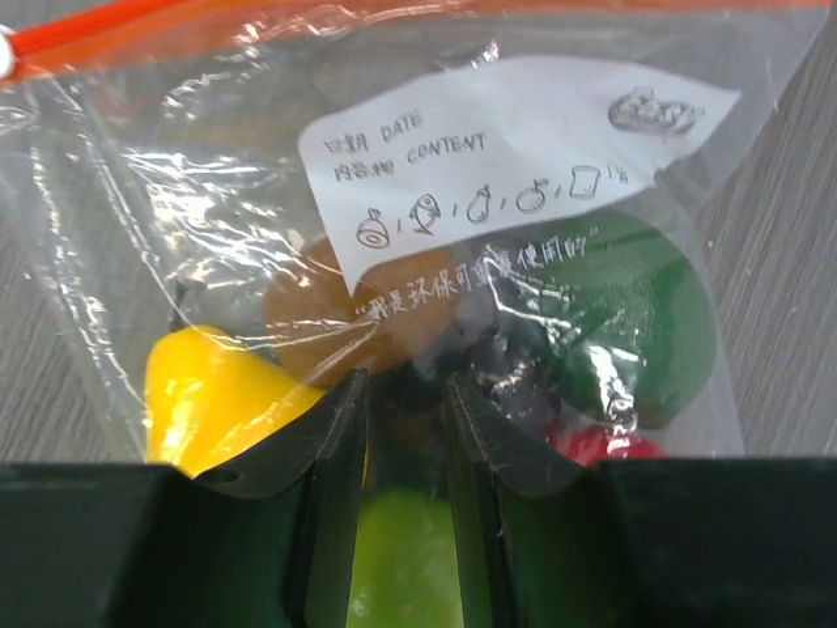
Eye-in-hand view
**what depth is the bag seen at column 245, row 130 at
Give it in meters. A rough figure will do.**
The depth of the bag seen at column 245, row 130 is 0.19 meters.

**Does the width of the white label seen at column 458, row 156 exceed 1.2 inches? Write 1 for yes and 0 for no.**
1

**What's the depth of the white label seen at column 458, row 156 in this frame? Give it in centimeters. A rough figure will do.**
Relative to the camera, the white label seen at column 458, row 156 sits at a depth of 16 centimeters.

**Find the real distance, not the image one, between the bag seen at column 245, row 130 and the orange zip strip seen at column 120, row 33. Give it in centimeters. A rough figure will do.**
The vector from the bag seen at column 245, row 130 to the orange zip strip seen at column 120, row 33 has a length of 5 centimeters.

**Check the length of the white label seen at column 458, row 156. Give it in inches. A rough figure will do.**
The longest visible dimension of the white label seen at column 458, row 156 is 5 inches.

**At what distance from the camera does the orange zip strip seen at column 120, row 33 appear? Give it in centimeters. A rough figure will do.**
Along the camera's viewing axis, the orange zip strip seen at column 120, row 33 is 15 centimeters out.

